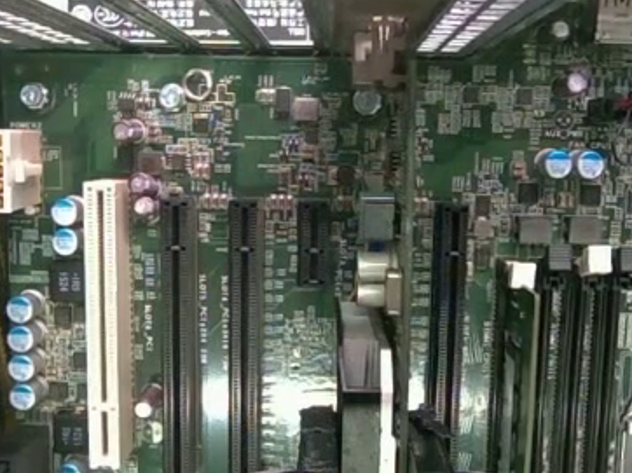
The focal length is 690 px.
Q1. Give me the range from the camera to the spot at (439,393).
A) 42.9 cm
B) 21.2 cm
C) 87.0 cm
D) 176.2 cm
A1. B) 21.2 cm

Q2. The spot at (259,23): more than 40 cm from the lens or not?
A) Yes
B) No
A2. B) No

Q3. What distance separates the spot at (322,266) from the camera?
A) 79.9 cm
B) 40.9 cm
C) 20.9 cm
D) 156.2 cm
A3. C) 20.9 cm

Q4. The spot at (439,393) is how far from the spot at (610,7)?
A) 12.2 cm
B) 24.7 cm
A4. A) 12.2 cm

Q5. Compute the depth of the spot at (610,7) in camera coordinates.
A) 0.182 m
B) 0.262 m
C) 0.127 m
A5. A) 0.182 m

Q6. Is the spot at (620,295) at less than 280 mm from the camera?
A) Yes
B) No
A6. A) Yes

